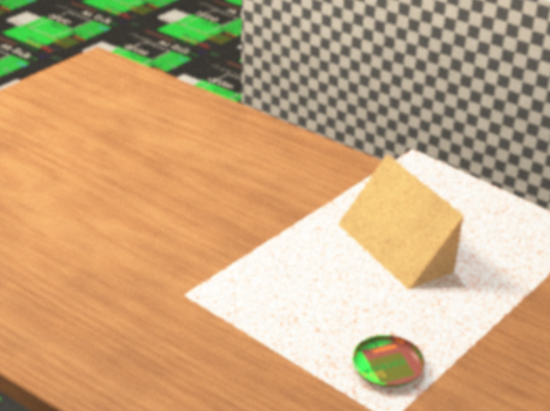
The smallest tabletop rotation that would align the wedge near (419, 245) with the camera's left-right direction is 60 degrees.
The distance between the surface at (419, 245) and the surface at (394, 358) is 6 in.
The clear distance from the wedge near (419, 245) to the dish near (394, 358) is 3 in.
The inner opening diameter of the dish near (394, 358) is 3 in.
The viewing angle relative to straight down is 56 degrees.
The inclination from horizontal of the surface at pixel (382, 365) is 0 degrees.
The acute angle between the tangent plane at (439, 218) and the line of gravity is 40 degrees.
